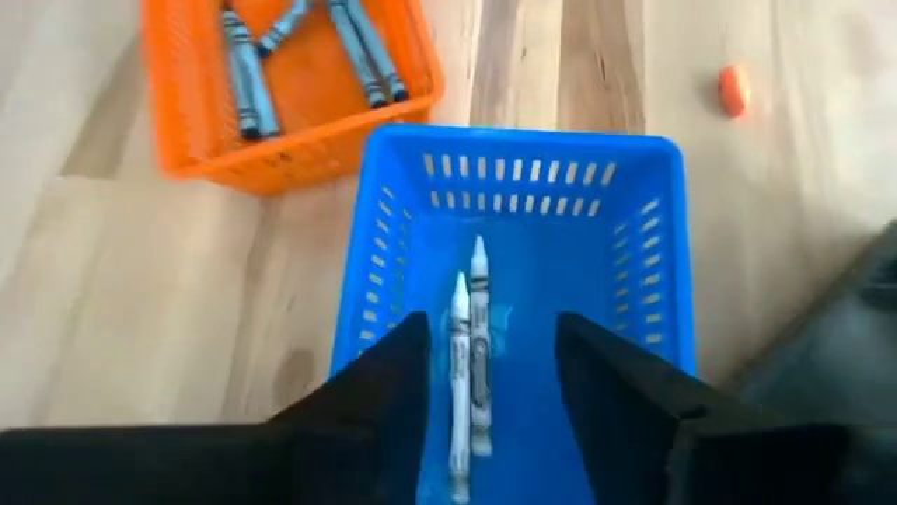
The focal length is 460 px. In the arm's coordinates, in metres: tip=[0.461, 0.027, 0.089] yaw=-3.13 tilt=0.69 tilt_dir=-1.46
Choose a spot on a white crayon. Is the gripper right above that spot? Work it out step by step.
White crayon: at (481, 342)
Where the gripper would land: (497, 363)
Offset right in the picture ≈ -0.007 m
Offset up in the picture ≈ 0.008 m
Picture right, in the arm's axes = (cos(yaw), sin(yaw)) = (cos(-3.13), sin(-3.13)) = (-1.000, -0.012)
Picture up, in the arm's axes = (-sin(yaw), cos(yaw)) = (0.012, -1.000)
Move = offset right × picture right + offset up × picture up = -0.007 × (-1.000, -0.012) + 0.008 × (0.012, -1.000) = (0.007, -0.008) m
New position = tip + move = (0.461, 0.027) + (0.007, -0.008) = (0.468, 0.019) m
Length of the move = √(0.007² + (-0.008)²) = 0.011 m
Lined up (within 0.02 m)? 0.011 < 0.02, so yes
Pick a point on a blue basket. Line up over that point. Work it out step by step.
Blue basket: at (568, 198)
Where the gripper would land: (497, 363)
Offset right in the picture ≈ 0.032 m
Offset up in the picture ≈ 0.068 m
Picture right, in the arm's axes = (cos(yaw), sin(yaw)) = (cos(-3.13), sin(-3.13)) = (-1.000, -0.012)
Picture up, in the arm's axes = (-sin(yaw), cos(yaw)) = (0.012, -1.000)
Move = offset right × picture right + offset up × picture up = 0.032 × (-1.000, -0.012) + 0.068 × (0.012, -1.000) = (-0.031, -0.068) m
New position = tip + move = (0.461, 0.027) + (-0.031, -0.068) = (0.430, -0.041) m
Length of the move = √((-0.031)² + (-0.068)²) = 0.075 m
Lined up to begin with (within 0.02 m)? 0.075 ≥ 0.02, so no
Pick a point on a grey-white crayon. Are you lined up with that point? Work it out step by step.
Grey-white crayon: at (341, 20)
Where the gripper would land: (497, 363)
Offset right in the picture ≈ -0.078 m
Offset up in the picture ≈ 0.174 m
Picture right, in the arm's axes = (cos(yaw), sin(yaw)) = (cos(-3.13), sin(-3.13)) = (-1.000, -0.012)
Picture up, in the arm's axes = (-sin(yaw), cos(yaw)) = (0.012, -1.000)
Move = offset right × picture right + offset up × picture up = -0.078 × (-1.000, -0.012) + 0.174 × (0.012, -1.000) = (0.080, -0.173) m
New position = tip + move = (0.461, 0.027) + (0.080, -0.173) = (0.541, -0.146) m
Length of the move = √(0.080² + (-0.173)²) = 0.191 m
Lined up (within 0.02 m)? 0.191 ≥ 0.02, so no
